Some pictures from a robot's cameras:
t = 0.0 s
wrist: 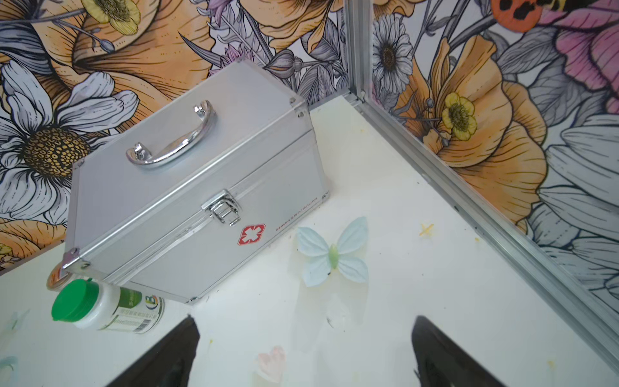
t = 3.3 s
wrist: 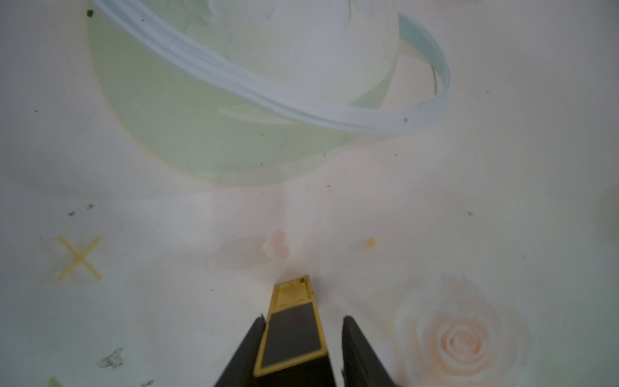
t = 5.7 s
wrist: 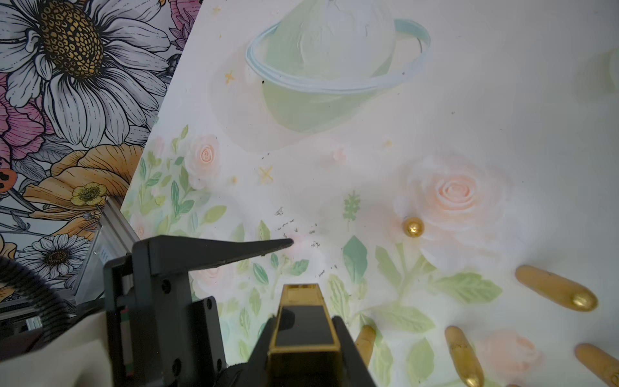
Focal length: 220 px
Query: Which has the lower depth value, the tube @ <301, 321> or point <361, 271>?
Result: The tube @ <301, 321>.
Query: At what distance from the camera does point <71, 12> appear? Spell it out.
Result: Three hundred forty-eight millimetres.
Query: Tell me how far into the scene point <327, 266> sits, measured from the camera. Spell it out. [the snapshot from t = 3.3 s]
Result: One hundred thirty-nine millimetres.
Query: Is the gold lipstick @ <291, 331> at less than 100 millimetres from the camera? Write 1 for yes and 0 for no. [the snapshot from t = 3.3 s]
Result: 1
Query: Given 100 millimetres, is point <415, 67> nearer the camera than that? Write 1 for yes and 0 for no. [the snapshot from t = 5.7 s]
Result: 0
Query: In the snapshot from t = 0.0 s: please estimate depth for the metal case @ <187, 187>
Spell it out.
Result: Two hundred millimetres.
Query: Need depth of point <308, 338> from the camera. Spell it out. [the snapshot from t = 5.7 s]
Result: Seventy-seven millimetres.
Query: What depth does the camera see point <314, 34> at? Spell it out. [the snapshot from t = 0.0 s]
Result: Four hundred eleven millimetres.
